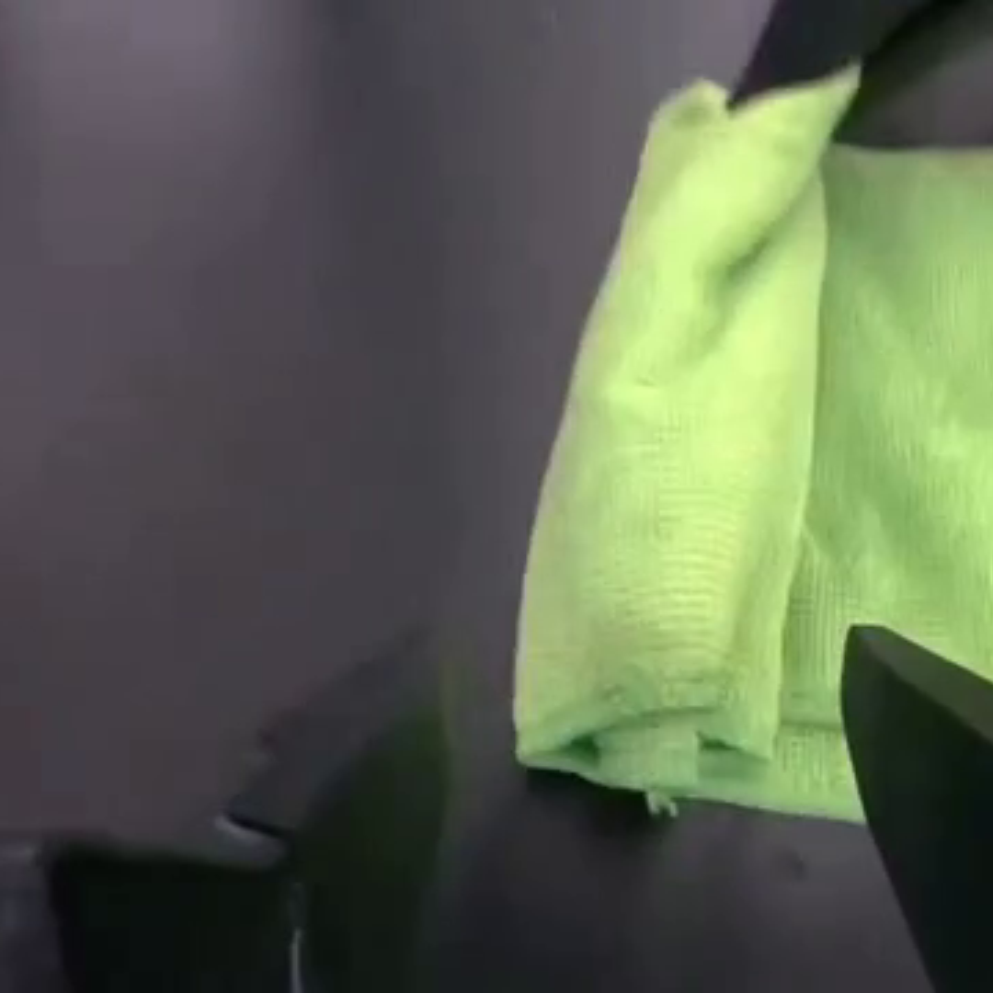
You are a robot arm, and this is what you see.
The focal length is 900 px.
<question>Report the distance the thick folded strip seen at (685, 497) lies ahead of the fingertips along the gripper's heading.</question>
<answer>4.1 cm from the fingertips.</answer>
